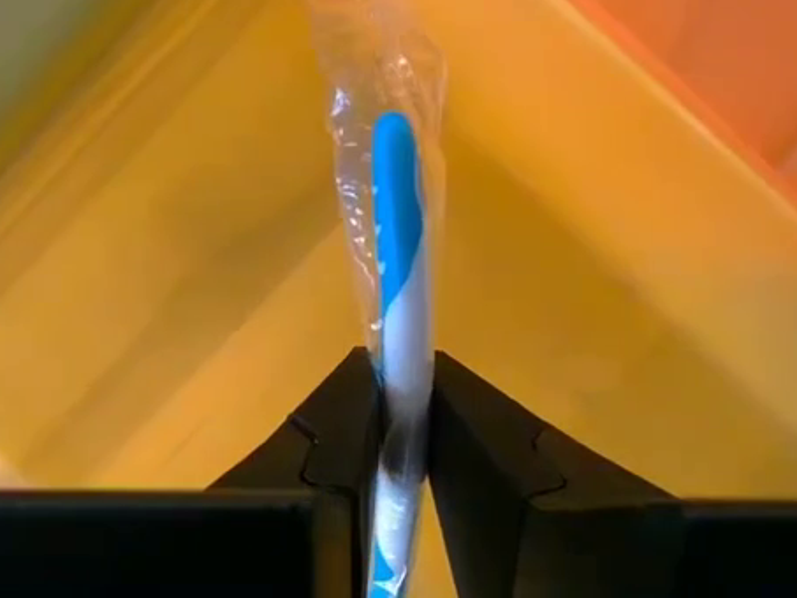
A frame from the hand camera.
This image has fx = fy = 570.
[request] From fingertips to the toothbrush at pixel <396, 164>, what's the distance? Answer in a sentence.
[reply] The straight-line distance between the gripper tips and the toothbrush at pixel <396, 164> is 1.7 inches.
